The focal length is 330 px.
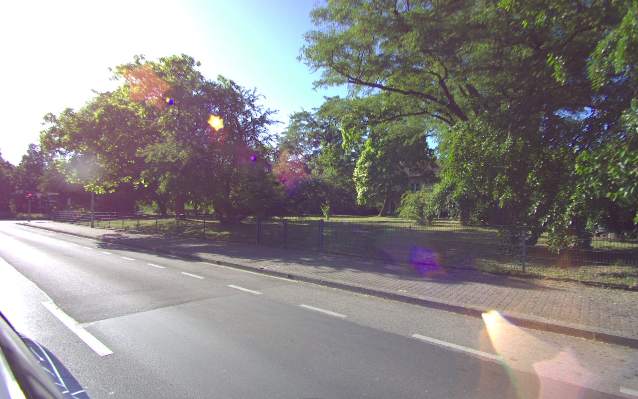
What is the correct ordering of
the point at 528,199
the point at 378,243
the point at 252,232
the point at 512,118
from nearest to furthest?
the point at 512,118 < the point at 528,199 < the point at 378,243 < the point at 252,232

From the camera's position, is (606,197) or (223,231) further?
(223,231)

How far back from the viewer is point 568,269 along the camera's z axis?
22.5 feet

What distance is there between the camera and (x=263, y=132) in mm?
19290

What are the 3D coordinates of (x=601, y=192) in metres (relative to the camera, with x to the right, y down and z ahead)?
(5.33, -0.10, 6.15)

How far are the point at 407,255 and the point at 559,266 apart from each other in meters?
3.42

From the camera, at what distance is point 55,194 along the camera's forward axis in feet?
130

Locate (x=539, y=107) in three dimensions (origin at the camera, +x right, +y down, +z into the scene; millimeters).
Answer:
(5512, -2145, 8098)

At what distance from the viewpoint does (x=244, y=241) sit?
1368cm

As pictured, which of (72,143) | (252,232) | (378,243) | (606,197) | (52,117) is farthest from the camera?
(52,117)

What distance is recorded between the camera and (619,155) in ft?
18.0

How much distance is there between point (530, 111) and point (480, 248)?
355cm

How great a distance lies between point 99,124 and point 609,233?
22306 mm

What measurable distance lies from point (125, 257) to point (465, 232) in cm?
1209

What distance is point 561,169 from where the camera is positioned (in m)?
8.00

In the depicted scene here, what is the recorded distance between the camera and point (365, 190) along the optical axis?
101 feet

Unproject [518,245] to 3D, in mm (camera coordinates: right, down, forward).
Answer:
(4974, 1119, 8071)

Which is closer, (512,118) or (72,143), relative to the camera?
(512,118)

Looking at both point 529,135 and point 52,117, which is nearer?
point 529,135

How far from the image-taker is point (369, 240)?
37.7 ft

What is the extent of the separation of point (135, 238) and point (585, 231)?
59.9ft

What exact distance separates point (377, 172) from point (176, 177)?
20508 millimetres

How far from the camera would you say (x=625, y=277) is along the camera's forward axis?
6.14m
